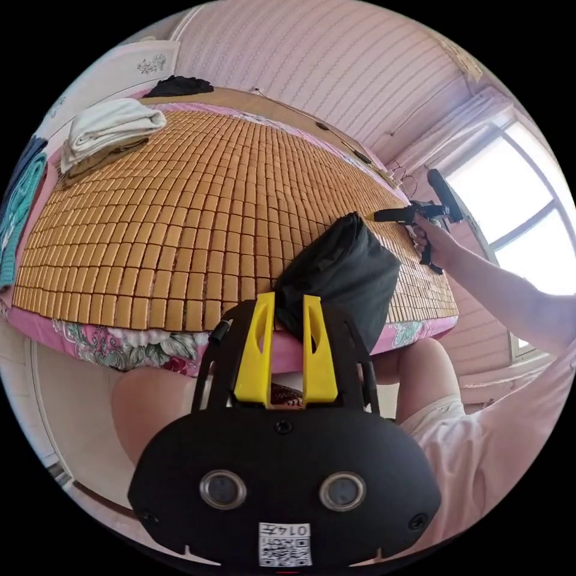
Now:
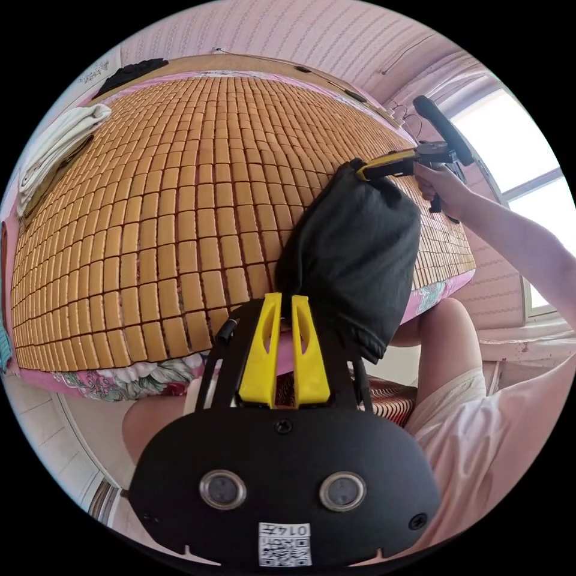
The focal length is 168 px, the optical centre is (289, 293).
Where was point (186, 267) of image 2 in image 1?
[213, 268]
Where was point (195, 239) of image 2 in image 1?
[223, 251]
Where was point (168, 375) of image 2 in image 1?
[175, 347]
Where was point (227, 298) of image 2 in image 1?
[239, 297]
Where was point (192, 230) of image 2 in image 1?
[222, 244]
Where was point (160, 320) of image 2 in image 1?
[184, 300]
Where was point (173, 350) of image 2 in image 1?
[188, 325]
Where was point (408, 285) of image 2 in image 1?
[382, 317]
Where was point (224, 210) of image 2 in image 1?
[246, 237]
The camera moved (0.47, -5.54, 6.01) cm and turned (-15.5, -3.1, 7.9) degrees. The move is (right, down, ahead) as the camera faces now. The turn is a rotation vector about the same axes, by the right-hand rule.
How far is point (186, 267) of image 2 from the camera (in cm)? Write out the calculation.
In image 1: (213, 268)
Lens distortion: too large to triangulate
Estimated depth ≈ 16.3 cm
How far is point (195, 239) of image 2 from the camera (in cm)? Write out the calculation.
In image 1: (223, 251)
Lens distortion: too large to triangulate
Estimated depth ≈ 17.2 cm
